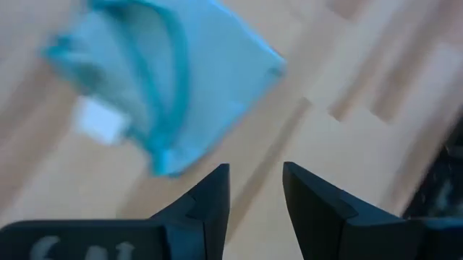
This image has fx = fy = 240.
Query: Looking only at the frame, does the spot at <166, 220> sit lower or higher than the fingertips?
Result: Lower
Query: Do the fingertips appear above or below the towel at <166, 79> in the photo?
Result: Below
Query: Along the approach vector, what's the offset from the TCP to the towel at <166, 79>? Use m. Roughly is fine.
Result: 0.16 m
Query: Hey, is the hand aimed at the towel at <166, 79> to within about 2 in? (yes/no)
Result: No
